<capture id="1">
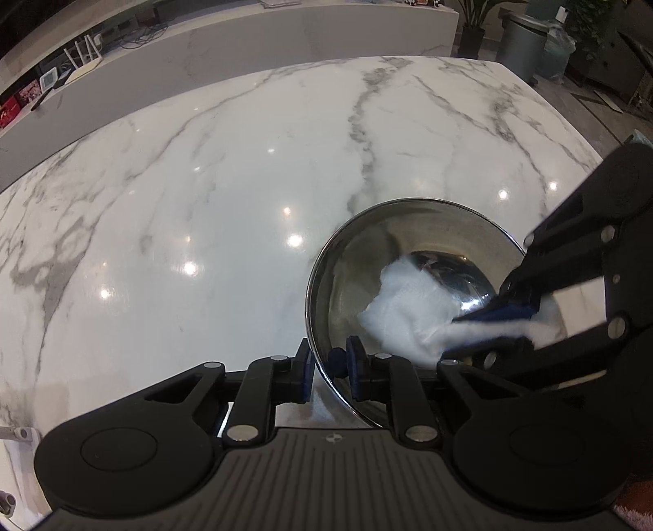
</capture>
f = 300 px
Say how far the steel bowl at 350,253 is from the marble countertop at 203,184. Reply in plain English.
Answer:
About 7.5 inches, straight-line.
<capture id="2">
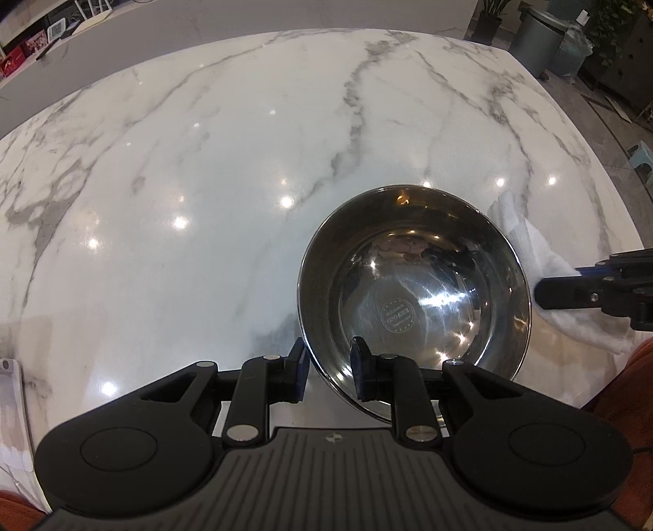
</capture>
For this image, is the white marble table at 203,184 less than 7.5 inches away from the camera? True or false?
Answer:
false
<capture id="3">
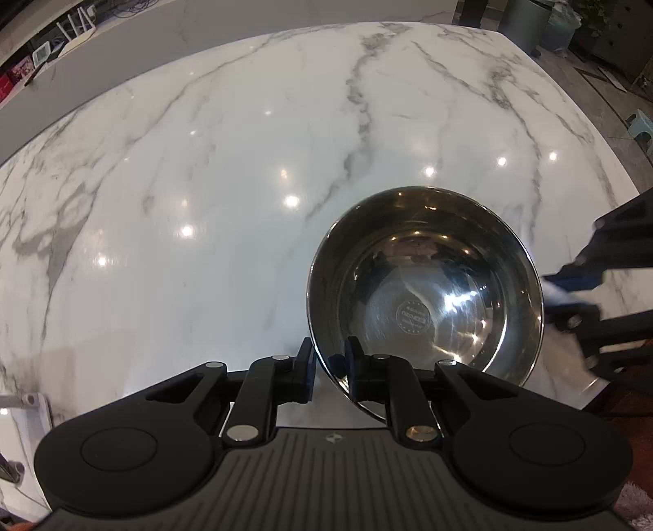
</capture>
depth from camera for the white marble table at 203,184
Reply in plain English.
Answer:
Its depth is about 10.0 inches.
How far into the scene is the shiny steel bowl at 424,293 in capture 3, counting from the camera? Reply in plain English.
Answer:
Estimated at 7.3 inches.
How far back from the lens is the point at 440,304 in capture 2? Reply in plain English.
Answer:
The depth is 6.9 inches.
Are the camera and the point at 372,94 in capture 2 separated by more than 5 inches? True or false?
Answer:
true
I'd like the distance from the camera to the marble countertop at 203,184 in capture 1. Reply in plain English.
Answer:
The camera is 10.8 inches from the marble countertop at 203,184 in capture 1.
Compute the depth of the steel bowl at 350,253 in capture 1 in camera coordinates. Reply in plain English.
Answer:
Close to 6.6 inches.
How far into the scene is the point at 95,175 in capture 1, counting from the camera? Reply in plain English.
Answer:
11.5 inches.
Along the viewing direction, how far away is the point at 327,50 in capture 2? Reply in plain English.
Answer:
13.7 inches, roughly.
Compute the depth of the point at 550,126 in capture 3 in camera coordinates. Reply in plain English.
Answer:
It's 12.2 inches away.
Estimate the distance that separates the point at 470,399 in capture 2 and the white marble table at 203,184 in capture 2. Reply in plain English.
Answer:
My estimate is 10.2 inches.
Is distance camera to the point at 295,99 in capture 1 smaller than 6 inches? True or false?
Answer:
false
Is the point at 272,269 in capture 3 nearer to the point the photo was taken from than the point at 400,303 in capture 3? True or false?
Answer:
false
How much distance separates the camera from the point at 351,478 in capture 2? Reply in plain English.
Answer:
The depth is 1.9 inches.
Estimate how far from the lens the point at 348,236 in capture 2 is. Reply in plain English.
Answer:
Looks like 6.5 inches.
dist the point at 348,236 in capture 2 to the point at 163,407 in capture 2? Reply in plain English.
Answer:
Looks like 5.0 inches.
